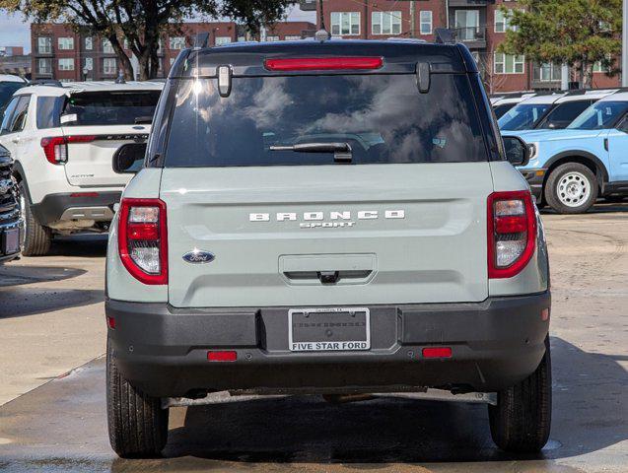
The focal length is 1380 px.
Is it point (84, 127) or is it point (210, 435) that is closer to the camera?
point (210, 435)

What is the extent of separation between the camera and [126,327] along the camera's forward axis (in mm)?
5379

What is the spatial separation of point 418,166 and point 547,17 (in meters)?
51.3

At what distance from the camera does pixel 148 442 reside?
19.3ft

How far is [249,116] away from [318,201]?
0.49 meters

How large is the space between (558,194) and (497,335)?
52.8ft

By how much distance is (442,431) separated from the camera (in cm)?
657

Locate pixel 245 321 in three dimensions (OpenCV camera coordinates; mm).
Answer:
(-259, 325, 5250)

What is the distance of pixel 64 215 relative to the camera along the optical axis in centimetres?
1421

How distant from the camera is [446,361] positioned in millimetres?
5293

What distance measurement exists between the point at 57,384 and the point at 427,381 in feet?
10.3

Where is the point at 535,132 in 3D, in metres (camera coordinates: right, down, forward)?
(3.49, -1.64, 21.67)

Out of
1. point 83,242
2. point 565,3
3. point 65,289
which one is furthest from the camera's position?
point 565,3

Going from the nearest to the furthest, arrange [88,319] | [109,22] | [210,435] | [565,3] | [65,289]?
[210,435] < [88,319] < [65,289] < [109,22] < [565,3]

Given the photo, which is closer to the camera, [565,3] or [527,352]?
[527,352]

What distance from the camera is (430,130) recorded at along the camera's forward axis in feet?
18.0

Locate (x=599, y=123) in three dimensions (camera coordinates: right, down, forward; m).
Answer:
(4.40, -1.74, 21.20)

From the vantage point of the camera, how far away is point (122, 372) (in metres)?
5.51

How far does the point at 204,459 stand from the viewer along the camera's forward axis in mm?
6004

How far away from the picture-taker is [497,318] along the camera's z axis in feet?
17.3

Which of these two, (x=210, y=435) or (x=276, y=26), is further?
(x=276, y=26)

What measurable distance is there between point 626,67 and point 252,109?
27.1 meters

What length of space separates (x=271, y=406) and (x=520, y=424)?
69.7 inches
